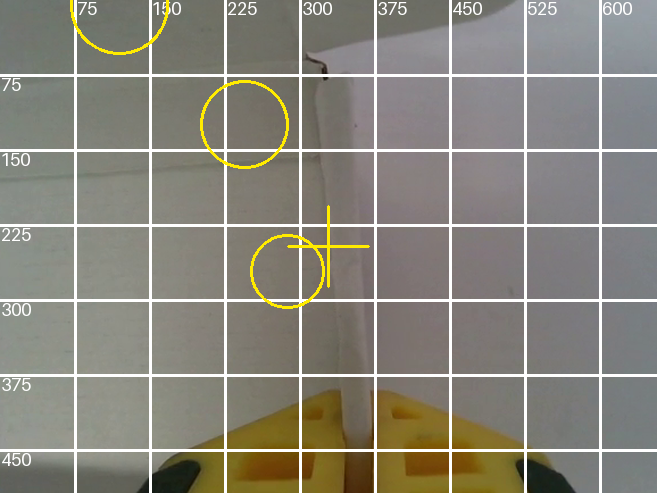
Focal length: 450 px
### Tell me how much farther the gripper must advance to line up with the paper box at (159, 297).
2.5 cm.

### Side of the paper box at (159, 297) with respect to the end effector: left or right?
Left.

